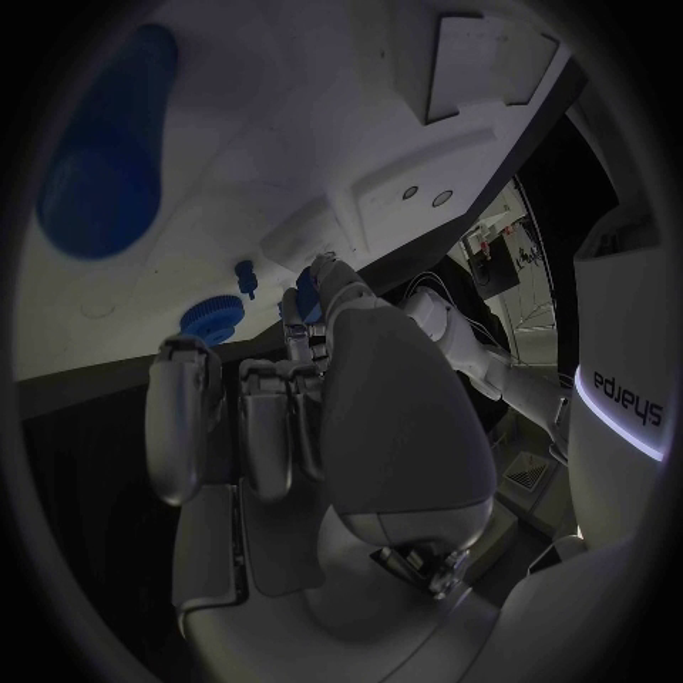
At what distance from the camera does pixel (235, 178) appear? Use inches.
2.5 inches
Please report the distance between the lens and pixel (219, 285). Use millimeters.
127 millimeters
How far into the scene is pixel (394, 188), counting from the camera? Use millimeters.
111 millimeters
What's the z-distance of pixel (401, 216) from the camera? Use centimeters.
15.6 centimeters
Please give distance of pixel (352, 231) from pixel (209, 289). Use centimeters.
12.2 centimeters
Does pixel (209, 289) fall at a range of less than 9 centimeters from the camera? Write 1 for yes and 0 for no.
0
